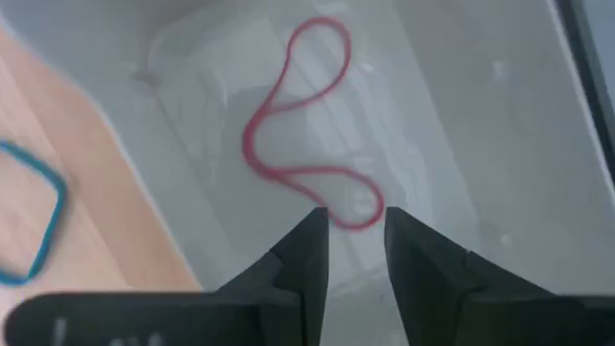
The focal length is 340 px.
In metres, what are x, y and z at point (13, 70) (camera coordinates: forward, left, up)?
(0.155, 0.132, 0.046)

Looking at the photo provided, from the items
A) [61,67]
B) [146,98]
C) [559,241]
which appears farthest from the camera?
[146,98]

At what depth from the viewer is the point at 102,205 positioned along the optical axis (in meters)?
0.17

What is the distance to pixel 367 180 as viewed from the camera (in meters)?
0.18

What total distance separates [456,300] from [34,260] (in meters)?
0.19

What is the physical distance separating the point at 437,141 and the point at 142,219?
0.15 m

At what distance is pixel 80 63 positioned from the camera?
10.6 cm

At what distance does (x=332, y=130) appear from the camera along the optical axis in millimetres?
171

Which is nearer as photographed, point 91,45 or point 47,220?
point 91,45

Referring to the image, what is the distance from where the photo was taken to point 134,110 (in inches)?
5.63

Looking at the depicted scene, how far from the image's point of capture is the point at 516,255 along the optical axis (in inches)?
6.39

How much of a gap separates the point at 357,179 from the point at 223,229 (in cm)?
7.2

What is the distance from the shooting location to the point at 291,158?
0.558ft

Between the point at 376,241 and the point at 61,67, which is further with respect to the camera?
the point at 376,241

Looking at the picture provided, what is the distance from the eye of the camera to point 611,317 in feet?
0.11

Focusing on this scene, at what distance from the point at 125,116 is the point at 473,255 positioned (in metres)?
0.13

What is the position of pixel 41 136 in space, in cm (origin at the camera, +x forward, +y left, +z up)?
(15.9, 12.2, 1.7)
